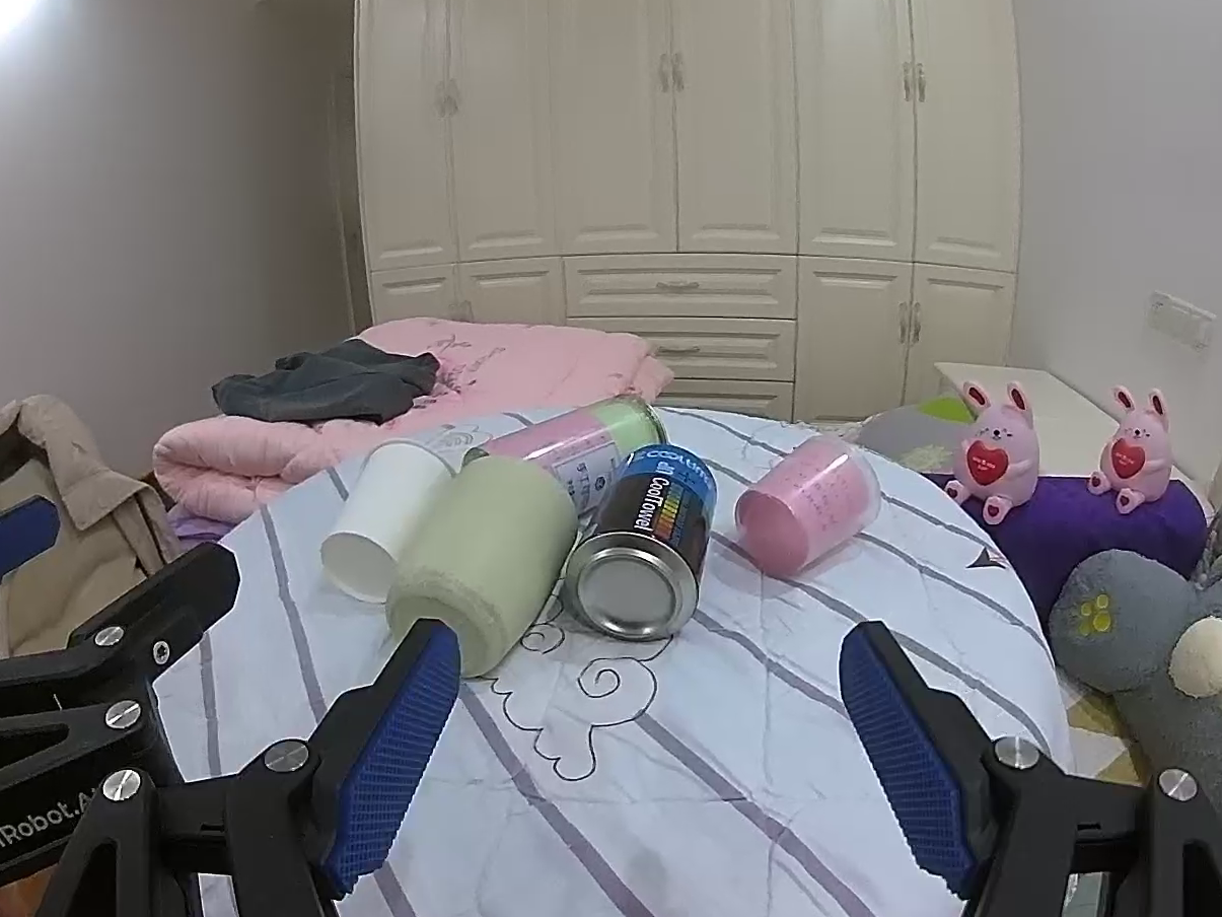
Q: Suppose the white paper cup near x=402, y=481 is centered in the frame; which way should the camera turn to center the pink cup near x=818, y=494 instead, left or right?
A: right
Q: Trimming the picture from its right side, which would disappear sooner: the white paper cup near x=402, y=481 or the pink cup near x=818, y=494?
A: the pink cup
